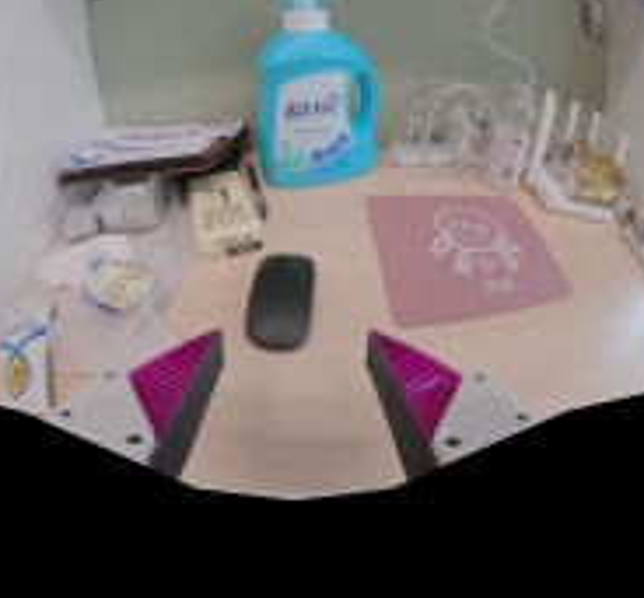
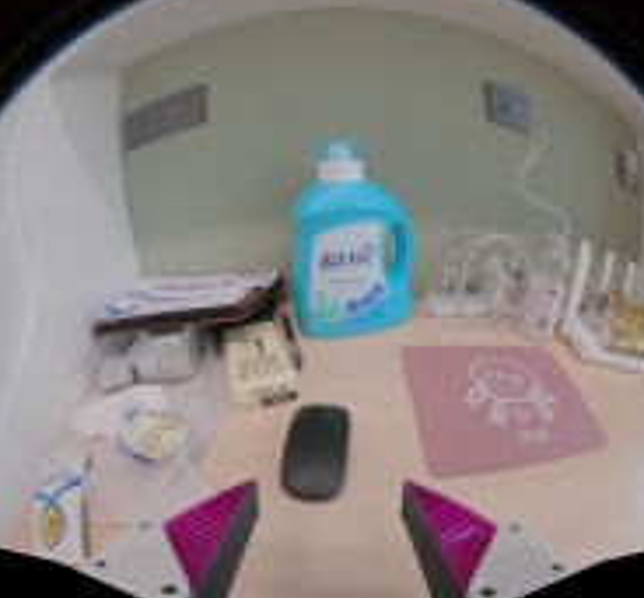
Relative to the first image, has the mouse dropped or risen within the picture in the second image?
dropped
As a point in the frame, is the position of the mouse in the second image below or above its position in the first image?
below
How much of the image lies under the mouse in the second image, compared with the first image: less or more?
less
